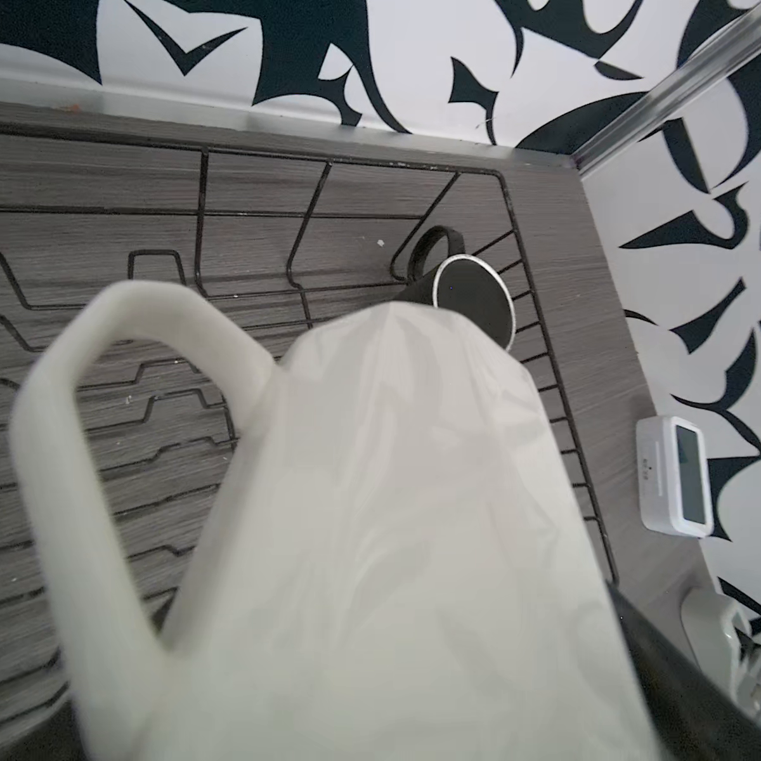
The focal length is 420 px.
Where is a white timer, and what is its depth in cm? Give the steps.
Pixel: (679, 475)
Edge pixels: (638, 482), (707, 473)
Size in the image = √((707 - 638)² + (482 - 473)²) = 70 px
Actual size ≈ 8.8 cm
Depth = focal length × actual size / size in the image = 420 × 8.8 / 70 = 52.8 cm
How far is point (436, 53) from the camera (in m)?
0.430
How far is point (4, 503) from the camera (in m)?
0.249
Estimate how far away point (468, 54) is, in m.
0.442
